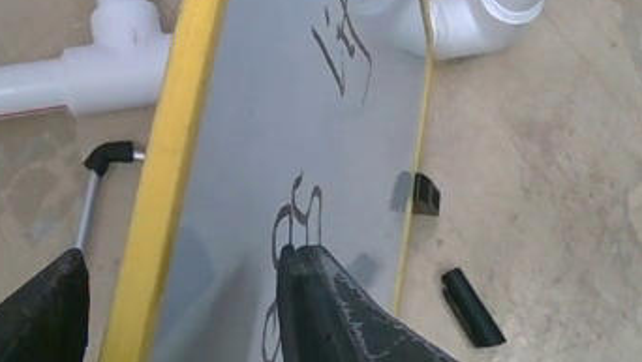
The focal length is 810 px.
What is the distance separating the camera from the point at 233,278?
5.88 inches

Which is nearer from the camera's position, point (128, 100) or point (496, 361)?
point (128, 100)

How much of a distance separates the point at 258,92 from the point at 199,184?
0.103ft

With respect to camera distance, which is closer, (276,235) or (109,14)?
(276,235)

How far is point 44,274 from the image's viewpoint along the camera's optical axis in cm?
12.3

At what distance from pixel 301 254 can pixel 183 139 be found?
0.114 feet

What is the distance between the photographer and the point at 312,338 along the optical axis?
0.11 metres

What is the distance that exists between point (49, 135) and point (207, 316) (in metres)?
0.28

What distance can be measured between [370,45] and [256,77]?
4.47 inches

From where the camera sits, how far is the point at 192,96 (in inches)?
4.69

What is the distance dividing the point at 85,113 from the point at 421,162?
0.568ft

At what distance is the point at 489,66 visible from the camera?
1.472ft

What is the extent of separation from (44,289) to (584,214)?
0.37 meters

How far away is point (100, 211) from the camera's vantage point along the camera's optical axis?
38.8 centimetres

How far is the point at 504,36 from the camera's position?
41.8 cm

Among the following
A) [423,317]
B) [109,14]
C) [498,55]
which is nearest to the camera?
[109,14]

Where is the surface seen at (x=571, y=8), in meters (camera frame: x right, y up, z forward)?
(0.141, 0.099, 0.469)

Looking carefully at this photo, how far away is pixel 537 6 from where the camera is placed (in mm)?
401

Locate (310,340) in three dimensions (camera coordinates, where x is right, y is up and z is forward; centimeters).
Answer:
(-0.2, -2.2, 11.2)

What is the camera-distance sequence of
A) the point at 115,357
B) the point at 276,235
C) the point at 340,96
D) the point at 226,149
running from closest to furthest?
the point at 115,357 → the point at 226,149 → the point at 276,235 → the point at 340,96

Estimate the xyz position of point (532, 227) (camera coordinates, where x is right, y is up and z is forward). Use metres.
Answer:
(0.107, -0.023, 0.430)

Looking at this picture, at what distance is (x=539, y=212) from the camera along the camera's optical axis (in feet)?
1.42
